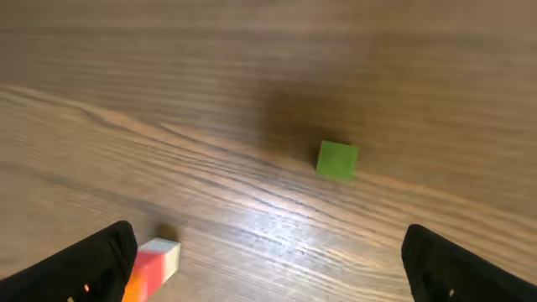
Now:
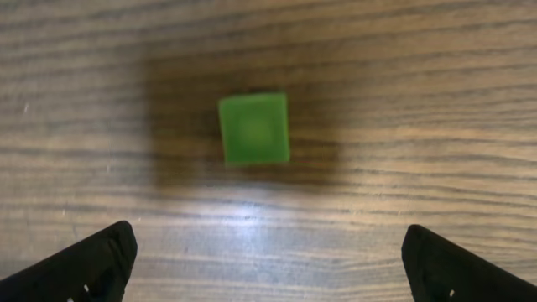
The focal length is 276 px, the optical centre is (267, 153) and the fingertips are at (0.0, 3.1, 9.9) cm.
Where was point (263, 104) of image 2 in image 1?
[345, 148]
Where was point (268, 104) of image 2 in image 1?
[348, 149]
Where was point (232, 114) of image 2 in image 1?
[327, 148]
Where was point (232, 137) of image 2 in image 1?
[323, 161]
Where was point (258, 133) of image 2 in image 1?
[337, 163]
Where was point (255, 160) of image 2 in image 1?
[331, 177]
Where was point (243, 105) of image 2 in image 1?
[334, 145]
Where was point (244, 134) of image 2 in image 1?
[331, 161]
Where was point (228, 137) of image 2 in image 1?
[321, 160]
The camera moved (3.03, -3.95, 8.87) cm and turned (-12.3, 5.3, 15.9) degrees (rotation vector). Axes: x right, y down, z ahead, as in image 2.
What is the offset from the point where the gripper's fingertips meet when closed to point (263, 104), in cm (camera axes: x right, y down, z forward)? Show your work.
In image 1: (345, 148)
Lens distortion: small
Without the rotation = (345, 148) rotated by (12.3, -5.3, -15.9) degrees = (308, 71)
Disparity in x = 308 - 263 = 45 px
Pixels from centre = 308 - 267 = 41 px
Depth = (focal length * move right - pixels from centre * move ahead) / disparity = (276 * 3.03 - 41 * 8.87) / 45 = (836.28 - 363.67) / 45 = 472.61 / 45 = 10.5 cm
Right of the camera = (x - centre x) * depth / focal length = (263 - 267) * 10.5 / 276 = -0.2 cm
Down from the camera = (y - centre y) * depth / focal length = (104 - 153) * 10.5 / 276 = -1.9 cm
Offset = (right, down, depth) - fingertips = (-0.2, -1.9, 10.5) - (0.0, 3.1, 9.9) = (-0.2, -5.0, 0.6) cm
Between the fingers? no
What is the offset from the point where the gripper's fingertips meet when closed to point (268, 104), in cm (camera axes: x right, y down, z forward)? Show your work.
In image 1: (348, 149)
Lens distortion: small
Without the rotation = (348, 149) rotated by (12.3, -5.3, -15.9) degrees = (311, 71)
Disparity in x = 311 - 268 = 43 px
Pixels from centre = 311 - 267 = 44 px
Depth = (focal length * move right - pixels from centre * move ahead) / disparity = (276 * 3.03 - 44 * 8.87) / 43 = (836.28 - 390.28) / 43 = 446 / 43 = 10.4 cm
Right of the camera = (x - centre x) * depth / focal length = (268 - 267) * 10.4 / 276 = 0.0 cm
Down from the camera = (y - centre y) * depth / focal length = (104 - 153) * 10.4 / 276 = -1.8 cm
Offset = (right, down, depth) - fingertips = (0.0, -1.8, 10.4) - (0.0, 3.1, 9.9) = (0.0, -4.9, 0.5) cm
Between the fingers? no
